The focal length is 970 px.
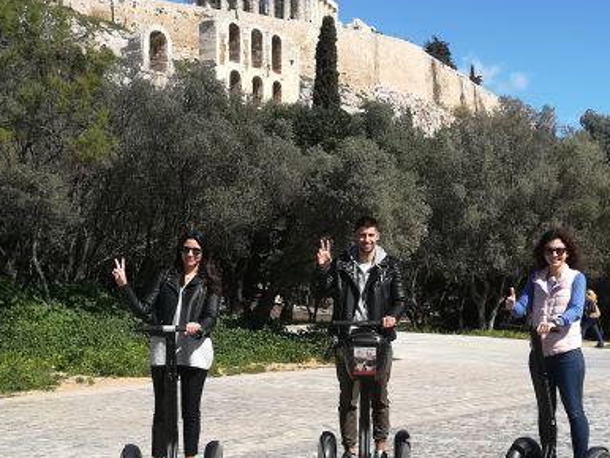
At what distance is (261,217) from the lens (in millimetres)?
21896

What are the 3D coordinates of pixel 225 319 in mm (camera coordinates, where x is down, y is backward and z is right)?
(1961, -21322, -1684)

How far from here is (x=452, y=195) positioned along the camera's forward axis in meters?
30.9

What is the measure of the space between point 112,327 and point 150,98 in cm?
593

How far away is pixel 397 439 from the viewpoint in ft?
21.7

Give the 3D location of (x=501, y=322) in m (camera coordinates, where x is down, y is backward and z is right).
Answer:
(3.41, -34.71, 7.12)

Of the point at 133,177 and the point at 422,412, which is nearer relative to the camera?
the point at 422,412

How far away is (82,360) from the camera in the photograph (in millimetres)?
15370

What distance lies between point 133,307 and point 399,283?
5.82ft

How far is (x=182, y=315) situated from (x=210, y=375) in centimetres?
898

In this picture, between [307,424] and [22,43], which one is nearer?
[307,424]

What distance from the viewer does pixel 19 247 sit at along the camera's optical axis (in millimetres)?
23096

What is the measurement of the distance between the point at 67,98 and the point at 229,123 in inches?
250

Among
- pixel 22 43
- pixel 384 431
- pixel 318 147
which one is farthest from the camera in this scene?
pixel 318 147

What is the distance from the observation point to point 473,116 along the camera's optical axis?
34128 mm

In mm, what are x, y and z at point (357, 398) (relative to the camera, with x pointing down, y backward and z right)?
(1227, -7022, 386)

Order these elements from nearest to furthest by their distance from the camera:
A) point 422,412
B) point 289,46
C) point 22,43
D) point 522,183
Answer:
1. point 422,412
2. point 22,43
3. point 522,183
4. point 289,46

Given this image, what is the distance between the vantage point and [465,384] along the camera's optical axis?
14542mm

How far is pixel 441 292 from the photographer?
34.7m

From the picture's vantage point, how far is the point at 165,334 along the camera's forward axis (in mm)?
6276

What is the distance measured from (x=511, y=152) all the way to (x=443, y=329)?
6.60 m

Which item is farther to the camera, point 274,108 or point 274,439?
point 274,108

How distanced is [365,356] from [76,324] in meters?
11.9
